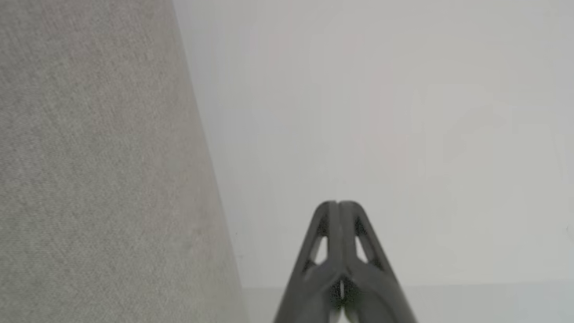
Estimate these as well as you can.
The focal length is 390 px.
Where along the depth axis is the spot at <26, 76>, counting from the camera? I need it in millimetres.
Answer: Somewhere near 181 millimetres.
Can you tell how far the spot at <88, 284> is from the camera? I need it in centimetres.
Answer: It's roughly 21.1 centimetres from the lens.
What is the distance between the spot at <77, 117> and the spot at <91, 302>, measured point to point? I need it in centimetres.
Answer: About 9.5 centimetres apart.
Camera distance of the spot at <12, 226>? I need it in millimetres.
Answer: I'd estimate 173 millimetres.
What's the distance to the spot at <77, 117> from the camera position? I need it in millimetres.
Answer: Estimated at 208 millimetres.
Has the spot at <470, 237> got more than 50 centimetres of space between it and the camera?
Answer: yep
